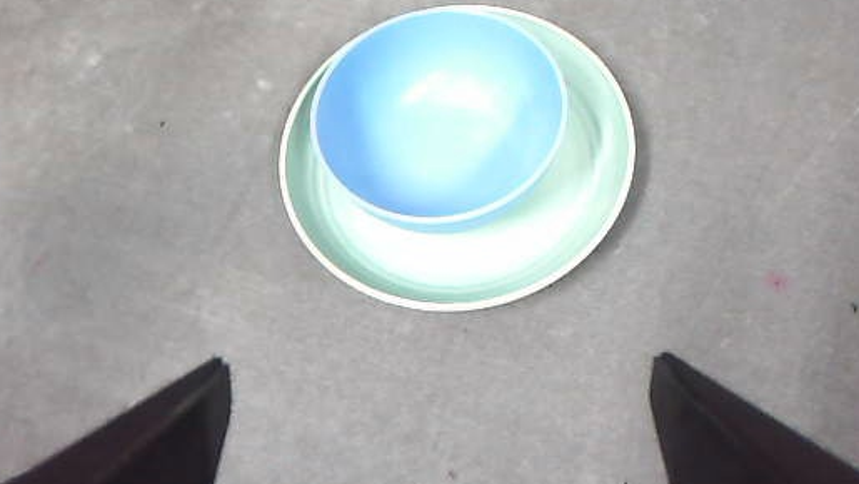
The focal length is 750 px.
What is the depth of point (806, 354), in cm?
37.4
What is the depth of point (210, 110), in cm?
48.3
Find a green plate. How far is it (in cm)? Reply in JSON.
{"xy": [487, 264], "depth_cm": 41.0}
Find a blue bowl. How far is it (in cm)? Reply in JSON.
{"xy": [439, 109], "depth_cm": 46.6}
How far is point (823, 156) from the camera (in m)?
0.424
